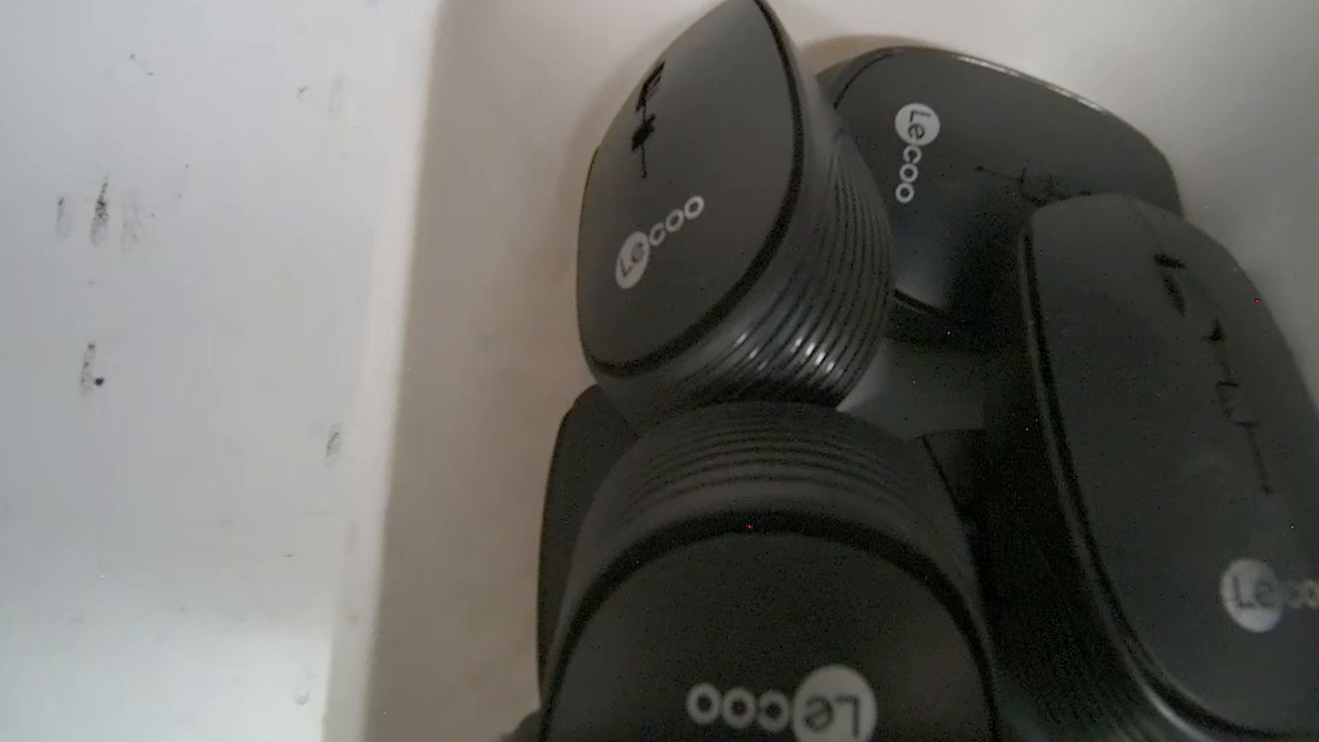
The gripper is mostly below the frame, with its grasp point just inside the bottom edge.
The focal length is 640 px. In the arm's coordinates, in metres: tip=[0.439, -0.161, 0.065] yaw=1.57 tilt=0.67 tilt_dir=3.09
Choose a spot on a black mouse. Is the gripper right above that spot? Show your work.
Black mouse: pixel (768, 609)
Spot straight below the gripper: (756, 738)
Gap right in the picture ≈ 0.001 m
Gap up in the picture ≈ 0.021 m
Picture right, in the arm's axes = (cos(yaw), sin(yaw)) = (cos(1.57), sin(1.57)) = (0.001, 1.000)
Picture up, in the arm's axes = (-sin(yaw), cos(yaw)) = (-1.000, 0.001)
Move = gap right × picture right + gap up × picture up = 0.001 × (0.001, 1.000) + 0.021 × (-1.000, 0.001) = (-0.021, 0.001) m
New position = tip + move = (0.439, -0.161) + (-0.021, 0.001) = (0.418, -0.160) m
Length of the move = √((-0.021)² + 0.001²) = 0.021 m
Lined up (within 0.02 m)? 0.021 ≥ 0.02, so no
